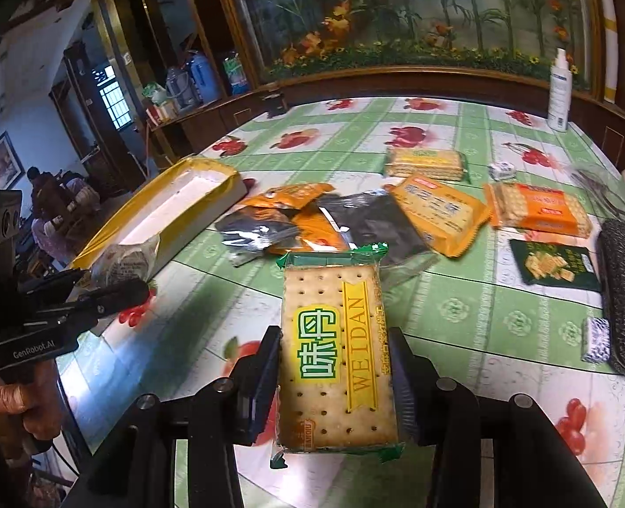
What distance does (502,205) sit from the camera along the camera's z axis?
8.28 inches

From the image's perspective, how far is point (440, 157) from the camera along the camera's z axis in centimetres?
28.2

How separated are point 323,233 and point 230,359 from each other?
12.9 centimetres

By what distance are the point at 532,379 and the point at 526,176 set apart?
0.835 ft

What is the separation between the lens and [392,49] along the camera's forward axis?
968mm

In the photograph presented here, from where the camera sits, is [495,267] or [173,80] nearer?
[495,267]

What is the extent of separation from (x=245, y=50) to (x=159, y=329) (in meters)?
1.56

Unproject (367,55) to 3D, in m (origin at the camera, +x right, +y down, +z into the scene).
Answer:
(0.244, -0.958, 1.033)

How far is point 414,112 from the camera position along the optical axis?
0.45 meters

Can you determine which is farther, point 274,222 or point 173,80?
point 173,80

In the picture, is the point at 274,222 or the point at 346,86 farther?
the point at 346,86

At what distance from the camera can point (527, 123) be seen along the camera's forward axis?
356 millimetres

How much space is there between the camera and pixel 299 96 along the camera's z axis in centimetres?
128.4

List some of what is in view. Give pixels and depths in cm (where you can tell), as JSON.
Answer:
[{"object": "green-edged Weidan cracker pack", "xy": [336, 356], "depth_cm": 10.2}, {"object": "small wrapped sweet", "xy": [594, 340]}, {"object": "white spray bottle", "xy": [561, 91]}, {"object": "dark green cracker packet", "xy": [555, 265], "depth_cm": 15.5}]

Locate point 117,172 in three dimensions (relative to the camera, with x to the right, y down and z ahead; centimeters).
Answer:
(-271.0, -114.2, 292.3)

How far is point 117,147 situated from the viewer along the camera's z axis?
110.20 inches

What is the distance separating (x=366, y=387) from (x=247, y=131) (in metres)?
0.64

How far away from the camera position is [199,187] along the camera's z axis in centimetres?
43.2
